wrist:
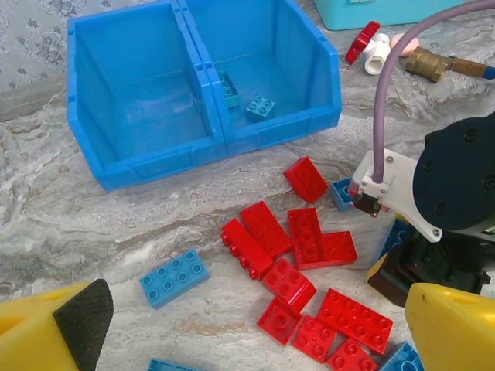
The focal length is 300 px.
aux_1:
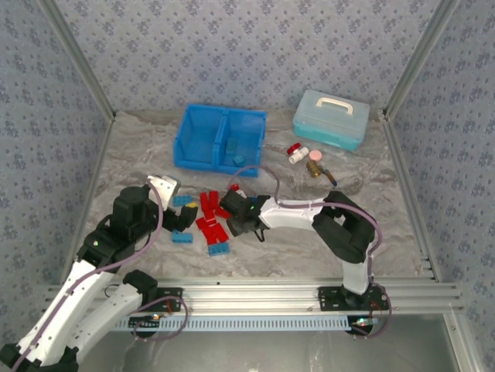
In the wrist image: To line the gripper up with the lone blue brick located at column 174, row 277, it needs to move 82 mm left.
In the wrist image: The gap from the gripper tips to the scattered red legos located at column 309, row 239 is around 239 mm.
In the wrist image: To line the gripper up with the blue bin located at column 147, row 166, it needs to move 124 mm left.
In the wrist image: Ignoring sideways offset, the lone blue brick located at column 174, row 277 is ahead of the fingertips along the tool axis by 169 mm.
